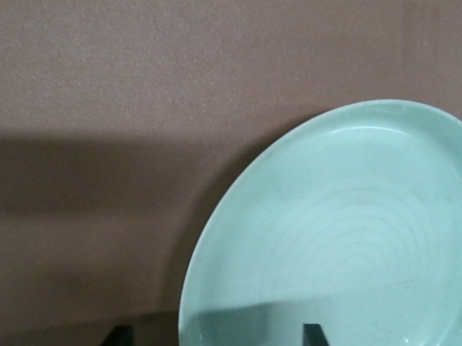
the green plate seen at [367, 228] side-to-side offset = right: 2.9 in
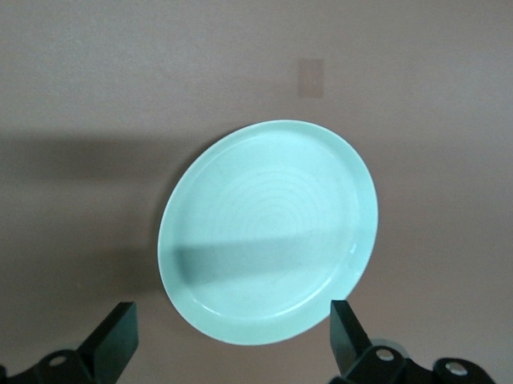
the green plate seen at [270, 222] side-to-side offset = right: 0.9 in
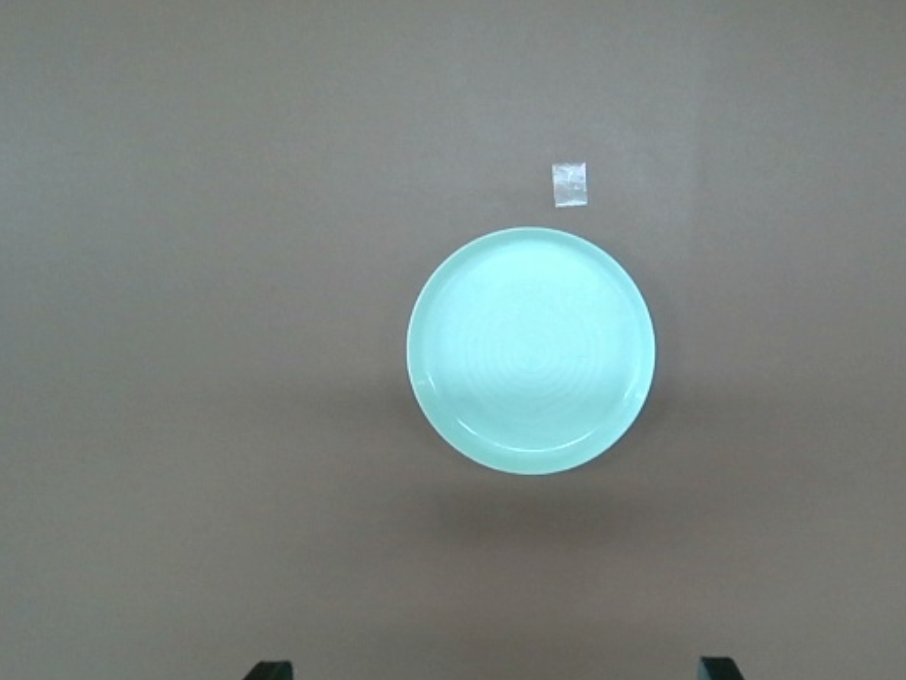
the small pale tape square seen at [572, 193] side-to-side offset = right: 1.3 in
